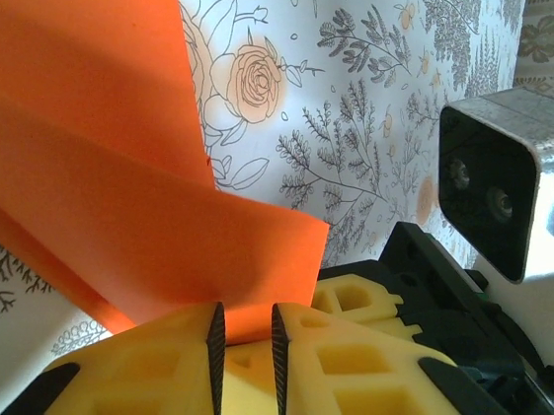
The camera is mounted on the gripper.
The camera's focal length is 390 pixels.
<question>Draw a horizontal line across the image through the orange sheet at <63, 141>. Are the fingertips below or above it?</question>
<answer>The fingertips appear below the orange sheet at <63, 141> in the image.</answer>
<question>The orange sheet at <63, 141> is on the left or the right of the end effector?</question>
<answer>From what I can see, left.</answer>
